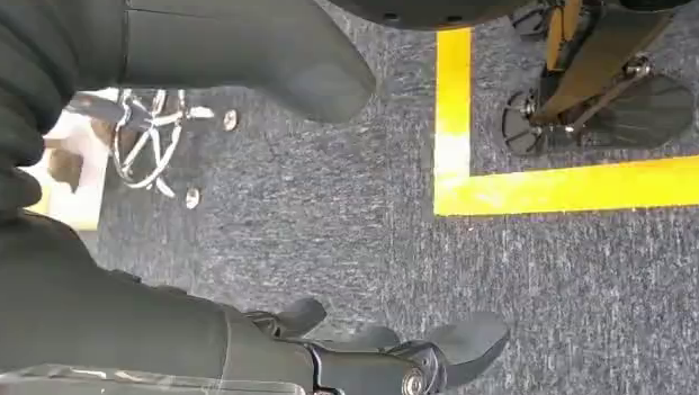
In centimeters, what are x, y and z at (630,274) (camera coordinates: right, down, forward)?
(35.8, 9.8, 59.6)

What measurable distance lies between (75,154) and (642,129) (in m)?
1.478

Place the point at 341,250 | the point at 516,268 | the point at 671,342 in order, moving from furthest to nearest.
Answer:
1. the point at 341,250
2. the point at 516,268
3. the point at 671,342

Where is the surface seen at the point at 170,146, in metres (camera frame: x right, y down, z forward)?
(-0.424, -0.120, 1.184)

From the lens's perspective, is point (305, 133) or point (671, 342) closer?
point (671, 342)

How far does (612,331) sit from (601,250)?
0.104 meters

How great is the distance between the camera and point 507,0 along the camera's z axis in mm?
231

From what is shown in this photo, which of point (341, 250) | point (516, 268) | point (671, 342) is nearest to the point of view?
point (671, 342)

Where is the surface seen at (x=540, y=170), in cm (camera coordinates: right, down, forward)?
(27.7, -3.9, 69.1)

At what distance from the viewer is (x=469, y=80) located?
31.00 inches

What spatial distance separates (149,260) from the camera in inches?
50.03

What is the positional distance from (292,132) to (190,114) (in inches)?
12.12

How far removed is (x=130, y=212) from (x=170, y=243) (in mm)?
211

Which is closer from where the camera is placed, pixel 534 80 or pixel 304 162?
pixel 534 80

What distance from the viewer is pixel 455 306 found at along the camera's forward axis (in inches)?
29.13

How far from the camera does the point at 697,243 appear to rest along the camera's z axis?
0.558 meters

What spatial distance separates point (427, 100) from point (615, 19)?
0.494 metres

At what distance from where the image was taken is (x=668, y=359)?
0.557m

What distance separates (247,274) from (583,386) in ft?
2.250

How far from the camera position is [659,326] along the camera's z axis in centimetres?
56.7

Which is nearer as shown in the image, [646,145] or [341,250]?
[646,145]

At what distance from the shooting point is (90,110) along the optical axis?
115.2cm

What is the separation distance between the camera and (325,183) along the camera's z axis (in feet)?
3.114
